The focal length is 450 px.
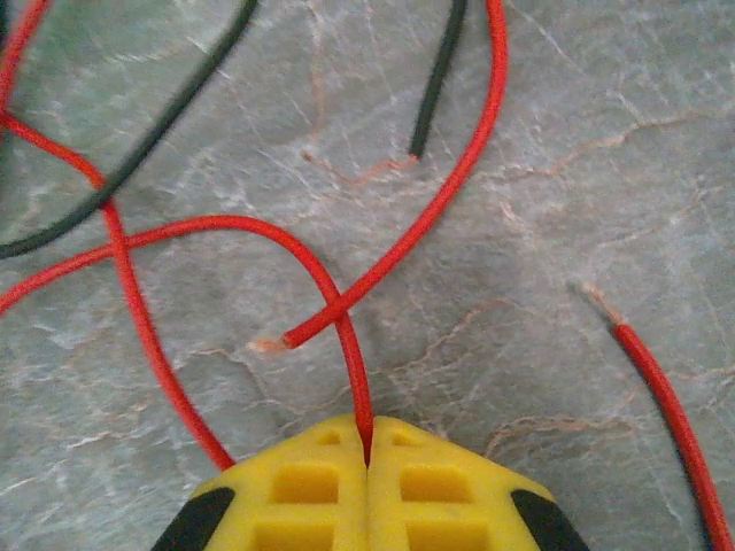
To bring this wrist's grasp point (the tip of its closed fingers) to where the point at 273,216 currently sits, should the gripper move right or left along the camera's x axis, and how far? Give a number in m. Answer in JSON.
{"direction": "left", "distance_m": 0.023}

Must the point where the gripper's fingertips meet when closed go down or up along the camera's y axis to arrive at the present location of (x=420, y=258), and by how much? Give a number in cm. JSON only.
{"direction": "up", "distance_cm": 3.8}

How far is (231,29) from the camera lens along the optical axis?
0.358ft

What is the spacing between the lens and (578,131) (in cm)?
9.5

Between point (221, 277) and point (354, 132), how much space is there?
4.6 centimetres

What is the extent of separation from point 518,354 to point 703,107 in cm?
6.3

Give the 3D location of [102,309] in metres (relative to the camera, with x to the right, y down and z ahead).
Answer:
(-0.068, 0.009, 0.112)

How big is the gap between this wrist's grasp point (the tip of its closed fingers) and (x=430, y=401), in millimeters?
15

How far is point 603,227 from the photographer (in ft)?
0.30

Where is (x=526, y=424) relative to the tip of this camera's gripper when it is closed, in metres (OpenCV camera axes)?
(0.032, -0.003, 0.000)

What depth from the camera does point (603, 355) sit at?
0.09 m

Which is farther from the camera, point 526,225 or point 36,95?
point 36,95

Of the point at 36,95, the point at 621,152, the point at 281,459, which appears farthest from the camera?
the point at 36,95

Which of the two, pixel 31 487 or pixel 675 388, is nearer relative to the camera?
pixel 675 388

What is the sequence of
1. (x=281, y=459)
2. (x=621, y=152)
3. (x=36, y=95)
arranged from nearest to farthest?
(x=281, y=459) → (x=621, y=152) → (x=36, y=95)

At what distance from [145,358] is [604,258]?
0.353 feet

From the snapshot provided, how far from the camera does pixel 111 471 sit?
0.11 m

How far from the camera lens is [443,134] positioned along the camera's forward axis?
9.9 centimetres

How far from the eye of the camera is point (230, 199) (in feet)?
0.35

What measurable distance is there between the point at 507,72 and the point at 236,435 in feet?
0.34

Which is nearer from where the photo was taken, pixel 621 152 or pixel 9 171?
pixel 621 152

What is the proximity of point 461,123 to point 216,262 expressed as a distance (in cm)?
6.5

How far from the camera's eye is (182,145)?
110 millimetres

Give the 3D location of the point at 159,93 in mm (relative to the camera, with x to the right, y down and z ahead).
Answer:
(-54, -45, 112)

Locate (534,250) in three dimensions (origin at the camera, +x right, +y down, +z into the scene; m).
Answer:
(0.034, -0.004, 0.095)

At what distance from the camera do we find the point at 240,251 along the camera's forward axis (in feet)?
0.35

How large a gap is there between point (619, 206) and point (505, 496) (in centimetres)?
6.3
